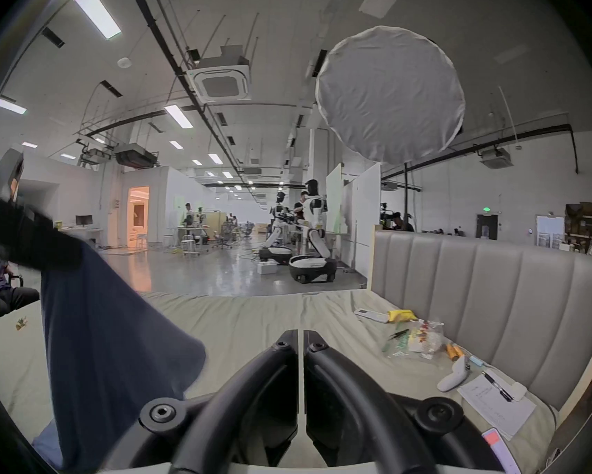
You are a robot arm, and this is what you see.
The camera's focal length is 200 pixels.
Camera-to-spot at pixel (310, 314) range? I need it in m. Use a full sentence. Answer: The spot at pixel (310, 314) has a depth from the camera of 0.78m.
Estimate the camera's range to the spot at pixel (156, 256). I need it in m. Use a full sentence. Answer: From the lens, the spot at pixel (156, 256) is about 4.77m away.
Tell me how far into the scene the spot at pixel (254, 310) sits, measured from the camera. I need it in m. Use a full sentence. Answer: The spot at pixel (254, 310) has a depth from the camera of 0.81m.
